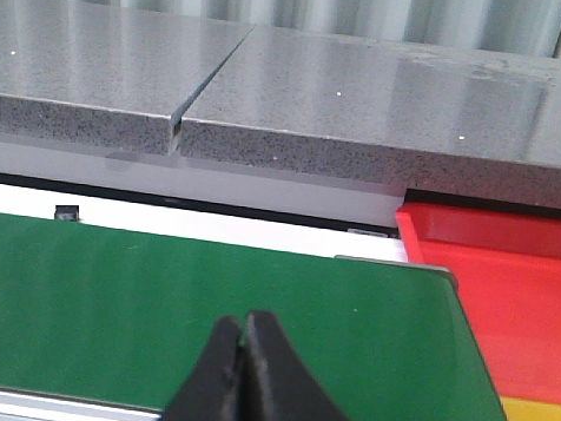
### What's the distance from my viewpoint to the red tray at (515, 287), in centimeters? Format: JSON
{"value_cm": 50.9}

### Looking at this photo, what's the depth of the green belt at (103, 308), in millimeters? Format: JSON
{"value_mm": 305}

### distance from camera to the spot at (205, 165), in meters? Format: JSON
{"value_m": 0.552}

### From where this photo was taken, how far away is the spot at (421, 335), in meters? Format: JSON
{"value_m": 0.321}

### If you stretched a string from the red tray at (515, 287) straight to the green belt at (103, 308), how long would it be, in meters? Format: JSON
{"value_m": 0.356}

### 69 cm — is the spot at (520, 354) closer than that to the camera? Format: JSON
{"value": true}

